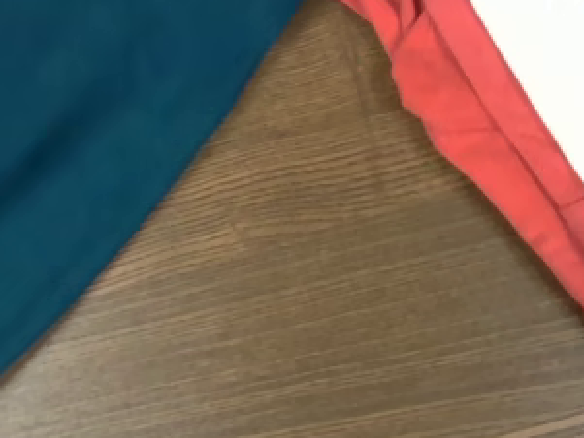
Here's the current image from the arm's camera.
**Question:** Please tell me the depth of pixel <260, 291> as seen from the camera. Report lengths in inches. Answer in JSON.
**Answer:** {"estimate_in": 12}

**Question:** the camera and pixel <433, 380> less than 20in apart? Answer in JSON.
**Answer:** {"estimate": true}

**Question:** Pixel <373, 134> is how far from the camera? Report lengths in inches. Answer in JSON.
**Answer:** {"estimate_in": 12}

**Question:** Give the 3D distance separating pixel <421, 437> and pixel <198, 268>. Report lengths in inches. Answer in JSON.
**Answer:** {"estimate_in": 5}

**Question:** What distance separates pixel <175, 0> from pixel <520, 10>? Report lengths in inches. Answer in JSON.
**Answer:** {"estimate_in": 6}

